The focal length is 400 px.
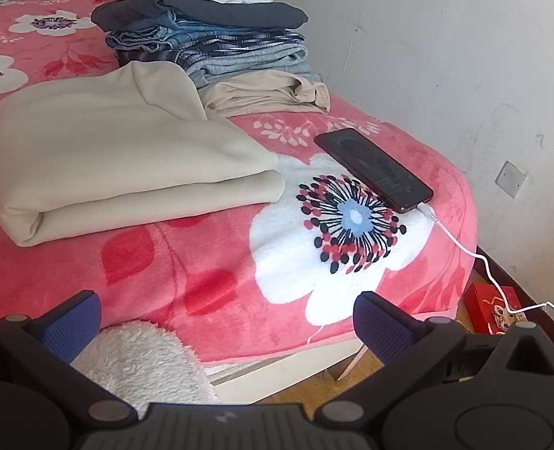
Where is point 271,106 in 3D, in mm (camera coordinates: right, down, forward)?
(-5, -170, 558)

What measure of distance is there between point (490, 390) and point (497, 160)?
4.272 ft

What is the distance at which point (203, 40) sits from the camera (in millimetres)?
483

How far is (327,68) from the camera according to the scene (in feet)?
5.439

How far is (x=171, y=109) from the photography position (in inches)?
16.19

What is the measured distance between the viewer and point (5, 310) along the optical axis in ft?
0.734

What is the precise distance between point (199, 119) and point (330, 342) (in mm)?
299

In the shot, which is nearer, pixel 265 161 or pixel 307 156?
pixel 265 161

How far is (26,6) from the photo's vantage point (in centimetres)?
91.7

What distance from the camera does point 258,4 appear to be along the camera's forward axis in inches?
20.75

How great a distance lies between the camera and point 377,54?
1422 millimetres

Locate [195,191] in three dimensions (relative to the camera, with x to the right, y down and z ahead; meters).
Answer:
(-0.070, -0.028, 0.336)

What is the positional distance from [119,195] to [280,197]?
162 millimetres

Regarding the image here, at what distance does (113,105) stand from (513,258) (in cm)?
126.5

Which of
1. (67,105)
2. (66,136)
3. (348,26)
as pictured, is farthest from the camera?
(348,26)

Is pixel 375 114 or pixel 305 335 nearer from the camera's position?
pixel 305 335

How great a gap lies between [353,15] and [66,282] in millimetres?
1573

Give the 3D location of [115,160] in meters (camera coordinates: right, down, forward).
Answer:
(-0.126, -0.050, 0.291)

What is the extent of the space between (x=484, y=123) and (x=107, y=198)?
122.2 centimetres

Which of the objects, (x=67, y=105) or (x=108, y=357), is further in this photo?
(x=67, y=105)

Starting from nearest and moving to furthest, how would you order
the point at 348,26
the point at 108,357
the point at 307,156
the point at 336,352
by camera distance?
1. the point at 108,357
2. the point at 307,156
3. the point at 336,352
4. the point at 348,26

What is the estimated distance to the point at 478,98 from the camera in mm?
1139

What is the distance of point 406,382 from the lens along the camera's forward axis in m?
0.066
